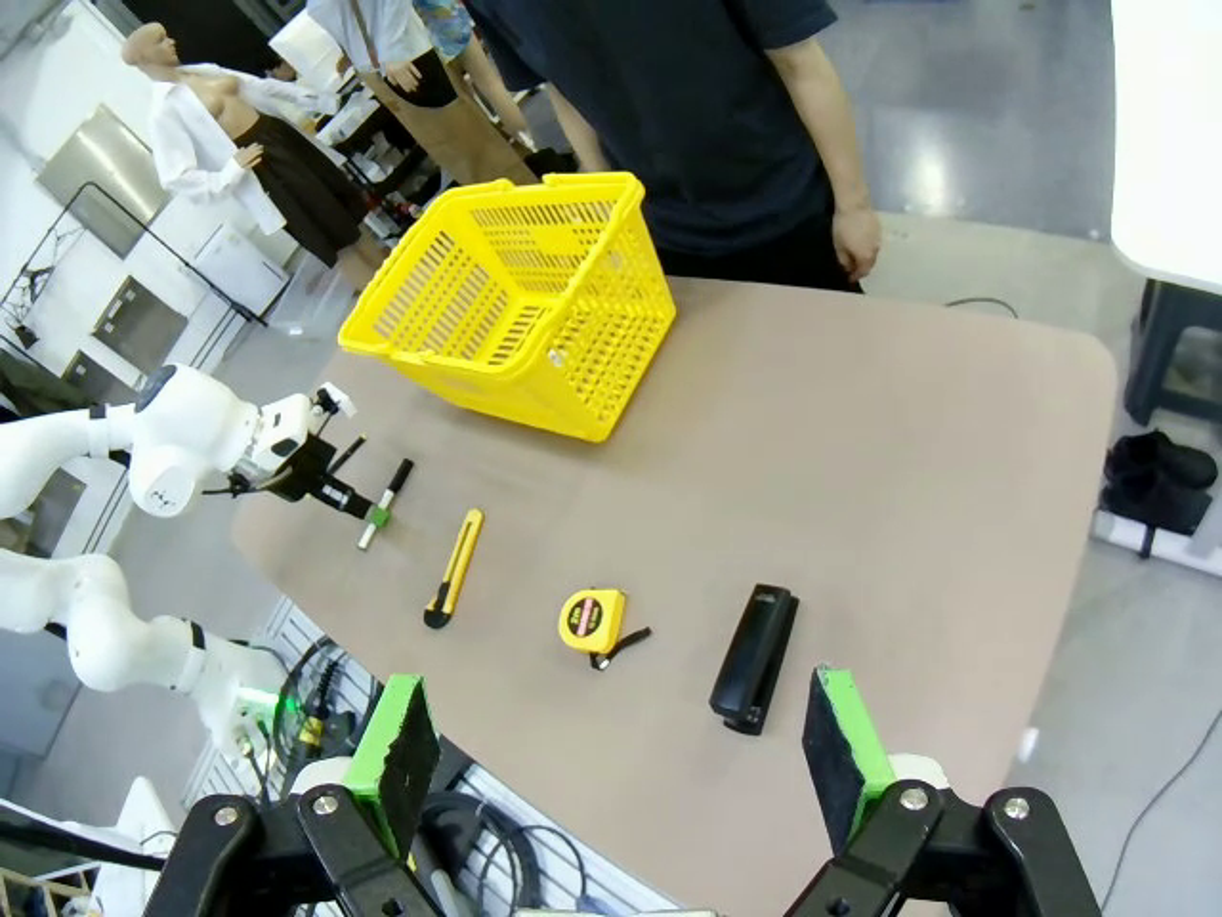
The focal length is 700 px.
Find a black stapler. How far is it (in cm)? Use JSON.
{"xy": [739, 698], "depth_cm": 50.0}
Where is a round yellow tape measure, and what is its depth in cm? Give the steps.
Location: (592, 616)
Edges: (576, 592), (617, 650)
Apparent span = √((617 - 576)² + (650 - 592)²) = 71 px
True span ≈ 6.8 cm
Distance from the camera = focal length × true span / apparent span = 700 × 6.8 / 71 = 67.0 cm
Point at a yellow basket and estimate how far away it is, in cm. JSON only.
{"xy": [482, 276], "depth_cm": 91.2}
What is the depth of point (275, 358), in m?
3.471
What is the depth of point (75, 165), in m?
2.720
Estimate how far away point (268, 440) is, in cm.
70.9
